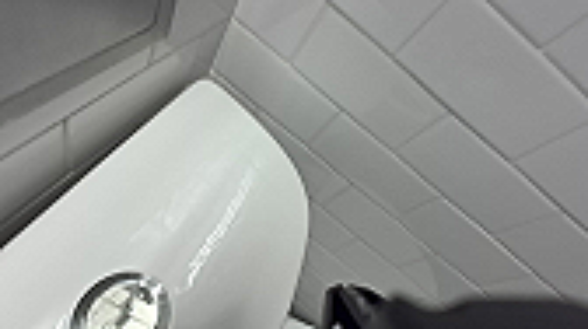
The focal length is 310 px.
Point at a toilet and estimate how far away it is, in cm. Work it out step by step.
Position in the image: (162, 246)
Endpoints: (54, 204), (306, 204)
Size in the image = 306 - 54 = 252 px
Actual size ~ 20.7 cm
Depth = focal length * actual size / size in the image = 310 * 20.7 / 252 = 25.5 cm
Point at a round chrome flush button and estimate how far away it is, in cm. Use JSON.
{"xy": [124, 302], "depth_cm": 21.0}
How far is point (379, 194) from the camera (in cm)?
39.9
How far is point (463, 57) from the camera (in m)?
0.27
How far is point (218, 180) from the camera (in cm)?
28.7
